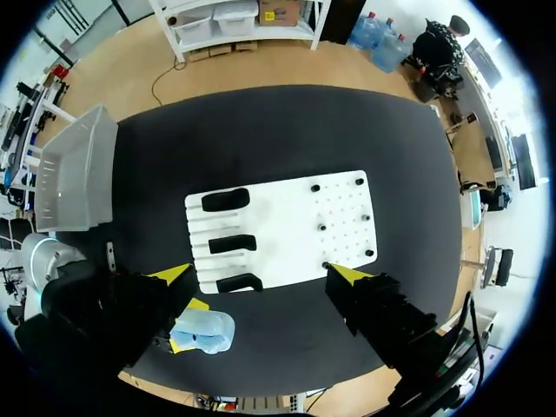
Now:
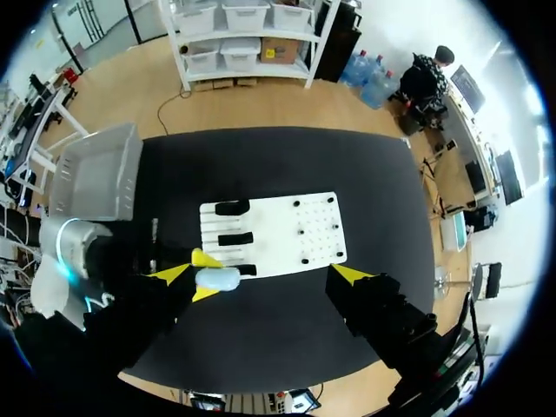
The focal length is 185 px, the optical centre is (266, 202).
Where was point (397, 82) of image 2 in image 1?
[410, 46]
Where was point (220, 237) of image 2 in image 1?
[211, 242]
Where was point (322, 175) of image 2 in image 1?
[347, 148]
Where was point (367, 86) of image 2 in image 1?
[378, 49]
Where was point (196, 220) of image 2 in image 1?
[182, 217]
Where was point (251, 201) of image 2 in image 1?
[253, 188]
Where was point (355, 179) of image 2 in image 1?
[387, 153]
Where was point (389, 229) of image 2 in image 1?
[423, 217]
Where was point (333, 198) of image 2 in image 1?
[362, 179]
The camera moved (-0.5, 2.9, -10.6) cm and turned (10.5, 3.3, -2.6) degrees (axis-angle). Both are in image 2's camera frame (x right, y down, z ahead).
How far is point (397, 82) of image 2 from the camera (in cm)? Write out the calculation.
Same point in image 1: (410, 46)
Lens distortion: too large to triangulate
Estimated depth ≈ 119.8 cm
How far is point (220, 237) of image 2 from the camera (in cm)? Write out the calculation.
Same point in image 1: (211, 242)
Lens distortion: small
Without the rotation = (211, 242) rotated by (-10.5, -3.3, 2.6) degrees = (193, 278)
Parallax in y = 278 - 237 = 41 px
Pixels from centre = 278 - 202 = 76 px
Depth = (focal length · move down - pixels from centre · move ahead) / parallax = (185 · 2.9 - 76 · (-10.6)) / 41 = (536.5 - (-805.6)) / 41 = 1342.1 / 41 = 32.7 cm
